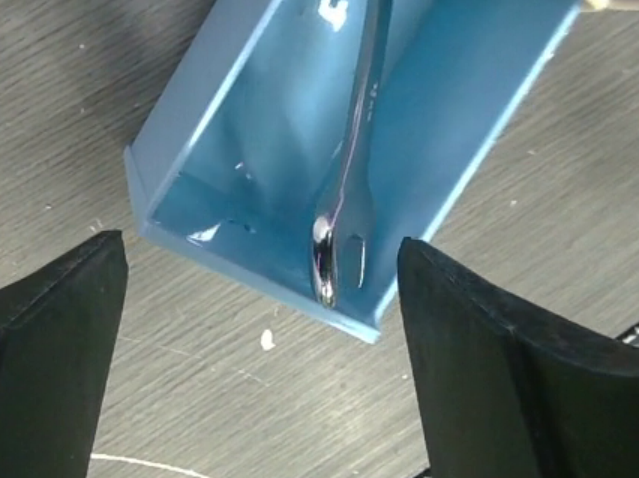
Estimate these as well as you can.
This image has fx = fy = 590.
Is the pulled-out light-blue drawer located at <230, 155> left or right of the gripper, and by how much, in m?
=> Left 0.012 metres
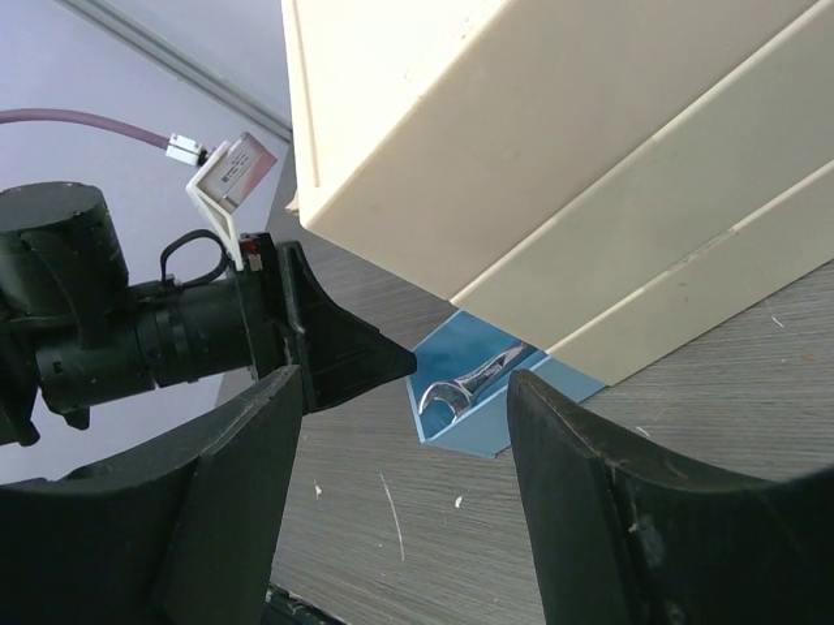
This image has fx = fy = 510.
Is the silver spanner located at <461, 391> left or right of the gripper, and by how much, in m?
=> Right 0.038 metres
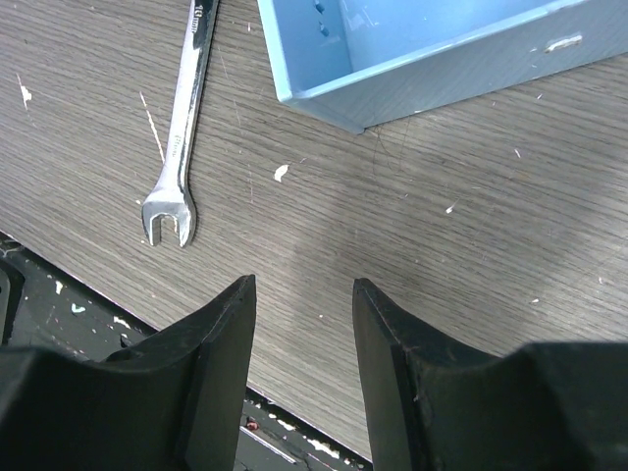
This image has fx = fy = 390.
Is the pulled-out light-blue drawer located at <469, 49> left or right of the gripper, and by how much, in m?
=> Right 0.041 metres
